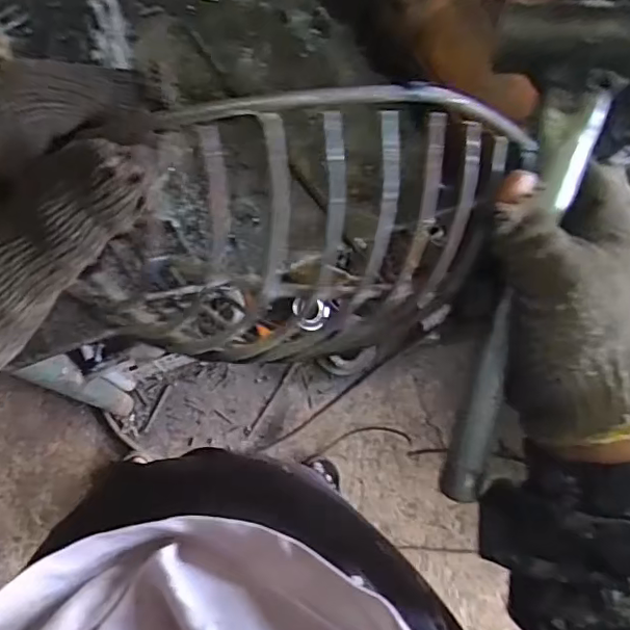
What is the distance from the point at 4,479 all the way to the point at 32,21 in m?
1.043

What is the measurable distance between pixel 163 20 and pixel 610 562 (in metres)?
0.479

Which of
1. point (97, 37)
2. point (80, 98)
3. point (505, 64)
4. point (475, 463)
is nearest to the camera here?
point (80, 98)

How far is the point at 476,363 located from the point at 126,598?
0.666 ft

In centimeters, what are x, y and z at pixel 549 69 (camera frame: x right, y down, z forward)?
(9.9, -10.5, 26.8)

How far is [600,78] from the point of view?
265 millimetres

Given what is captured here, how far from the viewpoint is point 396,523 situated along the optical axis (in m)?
1.265

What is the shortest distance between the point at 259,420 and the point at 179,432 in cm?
18.0

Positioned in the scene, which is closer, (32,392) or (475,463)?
(475,463)

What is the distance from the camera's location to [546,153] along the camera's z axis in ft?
0.908

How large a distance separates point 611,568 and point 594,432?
0.065 m

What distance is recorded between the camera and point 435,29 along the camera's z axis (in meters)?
0.425

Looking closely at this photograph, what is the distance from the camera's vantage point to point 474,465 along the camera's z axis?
323 mm

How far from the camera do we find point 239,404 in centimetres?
128.4

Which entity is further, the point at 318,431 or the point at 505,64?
the point at 318,431

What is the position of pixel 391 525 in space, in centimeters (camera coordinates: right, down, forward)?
(16.0, 46.0, 126.6)

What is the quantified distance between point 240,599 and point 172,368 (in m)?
1.060

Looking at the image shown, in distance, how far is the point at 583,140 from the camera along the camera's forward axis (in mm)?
275

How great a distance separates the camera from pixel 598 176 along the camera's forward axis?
1509mm

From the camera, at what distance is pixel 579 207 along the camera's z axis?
1.554m

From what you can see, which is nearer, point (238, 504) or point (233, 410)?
point (238, 504)

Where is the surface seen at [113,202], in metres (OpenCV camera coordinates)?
(-0.063, -0.035, 0.174)

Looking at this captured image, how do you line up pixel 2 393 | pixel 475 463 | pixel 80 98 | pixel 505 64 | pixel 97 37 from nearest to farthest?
pixel 80 98 → pixel 505 64 → pixel 475 463 → pixel 97 37 → pixel 2 393
